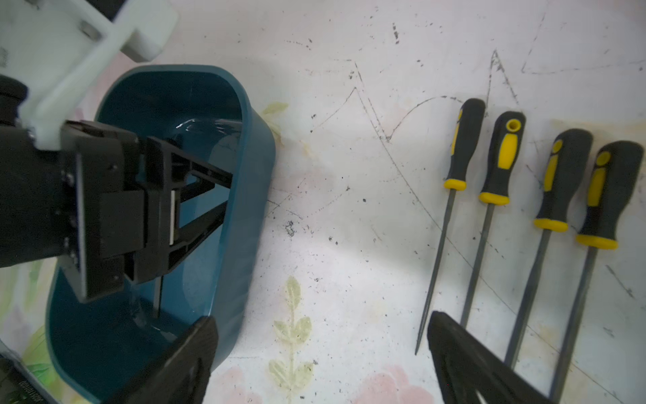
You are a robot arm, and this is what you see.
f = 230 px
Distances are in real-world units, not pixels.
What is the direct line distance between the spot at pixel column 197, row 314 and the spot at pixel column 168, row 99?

~201 millimeters

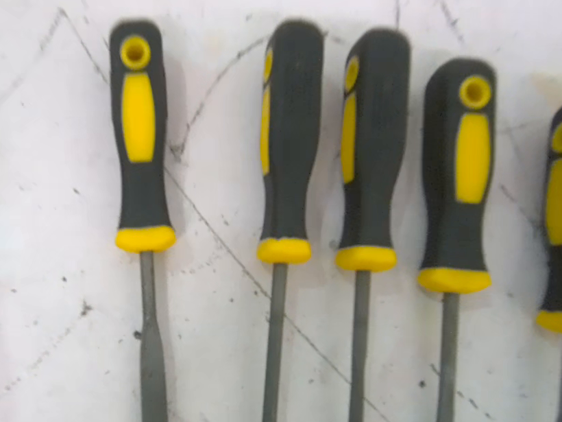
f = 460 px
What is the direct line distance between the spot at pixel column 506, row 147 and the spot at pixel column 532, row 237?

~27 millimeters

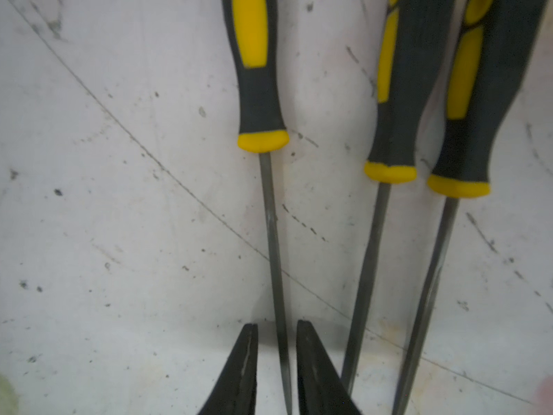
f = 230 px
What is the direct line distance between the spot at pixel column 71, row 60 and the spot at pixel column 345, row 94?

~95 millimeters

